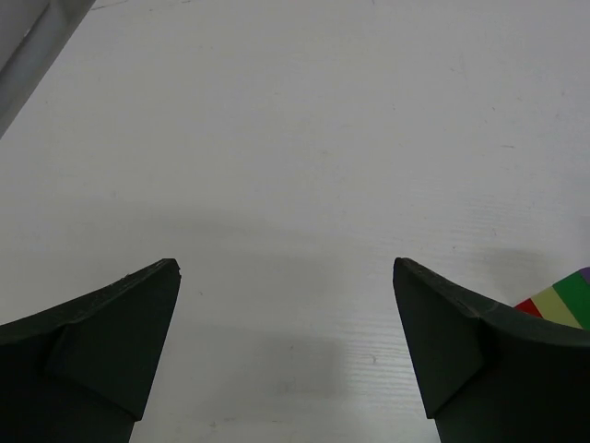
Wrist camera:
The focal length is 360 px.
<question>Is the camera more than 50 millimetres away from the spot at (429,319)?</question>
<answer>yes</answer>
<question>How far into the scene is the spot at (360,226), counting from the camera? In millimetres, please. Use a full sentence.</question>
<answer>The distance between the lens and the spot at (360,226) is 242 millimetres.</answer>
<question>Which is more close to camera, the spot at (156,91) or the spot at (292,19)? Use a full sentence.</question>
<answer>Between the spot at (156,91) and the spot at (292,19), the one closer to the camera is the spot at (156,91).</answer>
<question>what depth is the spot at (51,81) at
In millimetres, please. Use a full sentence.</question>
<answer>The distance from the camera to the spot at (51,81) is 304 millimetres.</answer>
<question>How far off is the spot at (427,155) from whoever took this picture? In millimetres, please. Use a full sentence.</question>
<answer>In this image, the depth of the spot at (427,155) is roughly 277 millimetres.</answer>
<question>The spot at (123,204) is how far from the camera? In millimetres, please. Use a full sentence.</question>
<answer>Seen from the camera, the spot at (123,204) lies at a depth of 243 millimetres.</answer>
